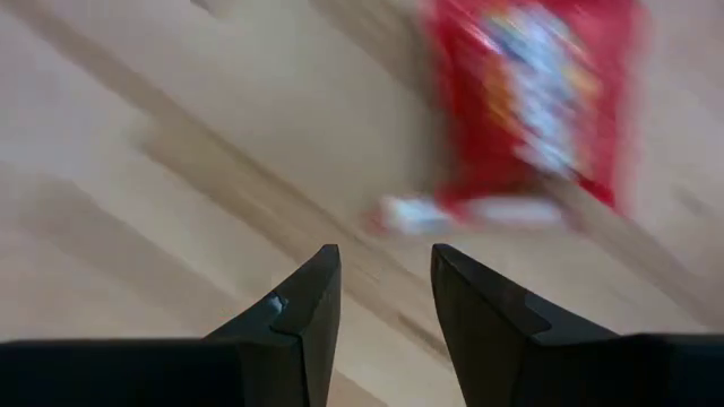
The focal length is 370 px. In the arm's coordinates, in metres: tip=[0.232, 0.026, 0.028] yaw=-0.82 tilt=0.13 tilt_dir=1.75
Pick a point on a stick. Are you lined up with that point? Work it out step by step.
Stick: at (453, 213)
Going straight down, the gripper lands at: (397, 221)
Error right in the picture ≈ 0.020 m
Error up in the picture ≈ 0.006 m
Picture right, in the arm's axes = (cos(yaw), sin(yaw)) = (cos(-0.82), sin(-0.82)) = (0.682, -0.731)
Picture up, in the arm's axes = (-sin(yaw), cos(yaw)) = (0.731, 0.682)
Move = error right × picture right + error up × picture up = 0.020 × (0.682, -0.731) + 0.006 × (0.731, 0.682) = (0.018, -0.011) m
New position = tip + move = (0.232, 0.026) + (0.018, -0.011) = (0.250, 0.015) m
Distance to move = √(0.018² + (-0.011)²) = 0.021 m
Lined up (within 0.02 m)? 0.021 ≥ 0.02, so no
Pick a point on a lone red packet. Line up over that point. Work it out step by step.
Lone red packet: at (532, 91)
Going straight down, the gripper lands at: (397, 221)
Error right in the picture ≈ 0.041 m
Error up in the picture ≈ 0.050 m
Picture right, in the arm's axes = (cos(yaw), sin(yaw)) = (cos(-0.82), sin(-0.82)) = (0.682, -0.731)
Picture up, in the arm's axes = (-sin(yaw), cos(yaw)) = (0.731, 0.682)
Move = error right × picture right + error up × picture up = 0.041 × (0.682, -0.731) + 0.050 × (0.731, 0.682) = (0.065, 0.004) m
New position = tip + move = (0.232, 0.026) + (0.065, 0.004) = (0.297, 0.030) m
Distance to move = √(0.065² + 0.004²) = 0.065 m
Lined up to begin with (within 0.02 m)? 0.065 ≥ 0.02, so no
